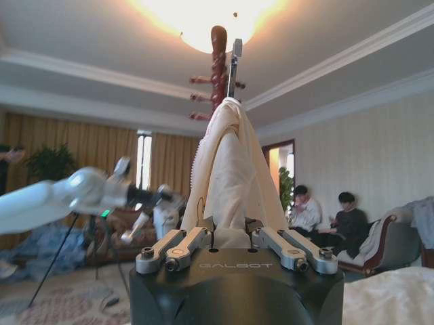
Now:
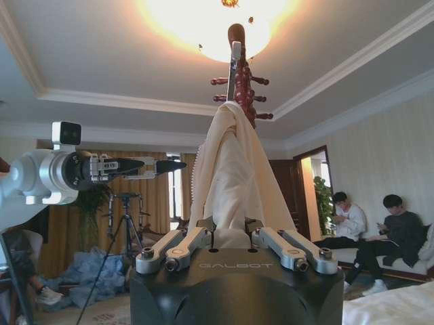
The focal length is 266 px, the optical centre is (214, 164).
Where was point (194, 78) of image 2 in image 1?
[173, 60]
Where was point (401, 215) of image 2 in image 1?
[350, 211]
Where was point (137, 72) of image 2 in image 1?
[113, 45]
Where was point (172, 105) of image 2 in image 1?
[148, 84]
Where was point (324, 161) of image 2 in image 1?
[291, 153]
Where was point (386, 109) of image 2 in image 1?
[352, 112]
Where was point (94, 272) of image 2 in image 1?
[54, 246]
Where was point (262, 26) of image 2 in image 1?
[245, 22]
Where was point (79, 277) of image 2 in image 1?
[37, 250]
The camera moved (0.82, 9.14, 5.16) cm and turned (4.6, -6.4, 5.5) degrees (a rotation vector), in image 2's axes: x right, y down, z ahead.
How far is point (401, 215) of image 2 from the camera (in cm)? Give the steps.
In image 1: (350, 211)
Lens distortion: small
Without the rotation = (350, 211) rotated by (-4.6, 6.4, -5.5) degrees = (398, 221)
Disparity in y = 221 - 215 = 6 px, too small to triangulate
Depth ~ 331.9 cm
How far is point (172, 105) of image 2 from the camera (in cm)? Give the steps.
In image 1: (148, 84)
Lens distortion: small
Without the rotation = (148, 84) rotated by (-4.6, 6.4, -5.5) degrees = (174, 113)
Disparity in y = 113 - 105 = 8 px, too small to triangulate
Depth ~ 386.9 cm
